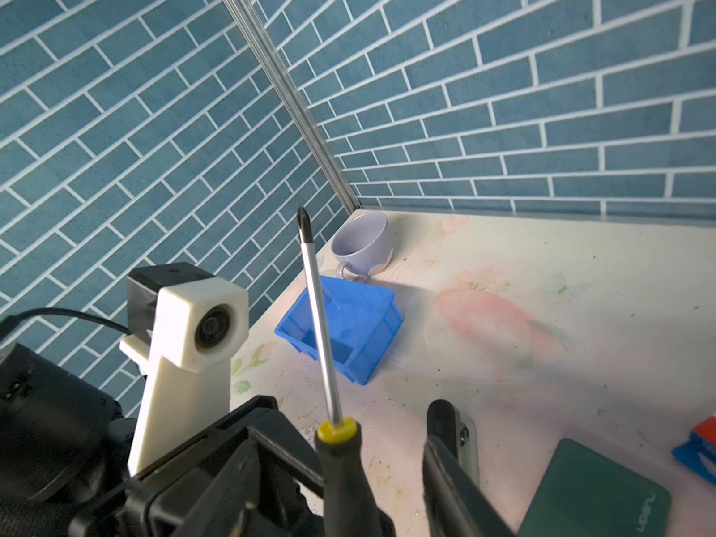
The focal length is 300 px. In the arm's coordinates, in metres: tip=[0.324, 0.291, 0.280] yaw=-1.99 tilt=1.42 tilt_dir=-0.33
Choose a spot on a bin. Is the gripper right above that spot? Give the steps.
Bin: pixel (391, 318)
Where the gripper would land: below the picture
Offset right in the picture ~ -0.039 m
Offset up in the picture ~ 0.291 m
Picture right, in the arm's axes = (cos(yaw), sin(yaw)) = (cos(-1.99), sin(-1.99)) = (-0.407, -0.913)
Picture up, in the arm's axes = (-sin(yaw), cos(yaw)) = (0.913, -0.407)
Move = offset right * picture right + offset up * picture up = -0.039 * (-0.407, -0.913) + 0.291 * (0.913, -0.407) = (0.282, -0.083) m
Target = tip + move = (0.324, 0.291) + (0.282, -0.083) = (0.606, 0.208) m
Length of the move = sqrt(0.282**2 + (-0.083)**2) = 0.294 m
Lined up (within 0.02 m)? 0.294 >= 0.02, so no
